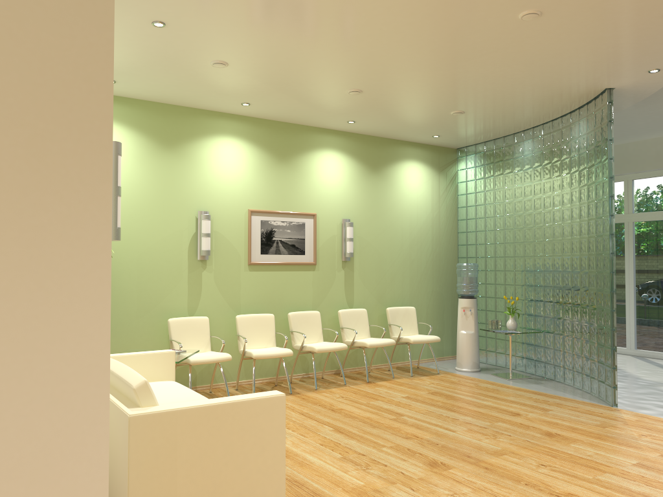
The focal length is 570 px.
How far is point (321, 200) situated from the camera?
25.5 feet

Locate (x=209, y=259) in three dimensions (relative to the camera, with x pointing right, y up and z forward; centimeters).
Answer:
(-146, -13, 689)

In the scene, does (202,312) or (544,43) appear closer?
(544,43)

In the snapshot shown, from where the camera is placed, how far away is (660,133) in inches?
346

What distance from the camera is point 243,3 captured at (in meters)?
4.12

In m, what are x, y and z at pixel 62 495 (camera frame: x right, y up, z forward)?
(-1.05, -0.96, 2.24)

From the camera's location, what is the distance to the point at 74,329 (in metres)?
2.28

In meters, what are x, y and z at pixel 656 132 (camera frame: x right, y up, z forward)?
(4.95, 1.76, 8.75)

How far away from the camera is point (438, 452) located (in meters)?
4.51

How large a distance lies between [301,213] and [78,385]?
5.43 m

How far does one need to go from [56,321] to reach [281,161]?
5.43m

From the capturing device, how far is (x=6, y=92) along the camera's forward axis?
2.17 meters

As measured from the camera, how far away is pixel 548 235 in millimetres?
7491

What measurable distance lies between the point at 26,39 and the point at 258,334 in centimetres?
509

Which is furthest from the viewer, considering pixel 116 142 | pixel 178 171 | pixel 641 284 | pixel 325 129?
pixel 641 284

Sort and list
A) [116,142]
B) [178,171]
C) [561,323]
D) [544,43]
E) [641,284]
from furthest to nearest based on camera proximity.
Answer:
[641,284] > [561,323] > [178,171] > [544,43] > [116,142]

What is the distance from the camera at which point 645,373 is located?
7.89 m

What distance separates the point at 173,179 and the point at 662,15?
5.02 meters

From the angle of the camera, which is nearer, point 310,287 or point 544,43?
point 544,43

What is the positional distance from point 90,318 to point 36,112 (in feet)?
2.72

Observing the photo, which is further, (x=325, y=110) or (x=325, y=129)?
(x=325, y=129)

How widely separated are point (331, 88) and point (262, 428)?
398cm

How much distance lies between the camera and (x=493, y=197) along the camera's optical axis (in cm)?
852
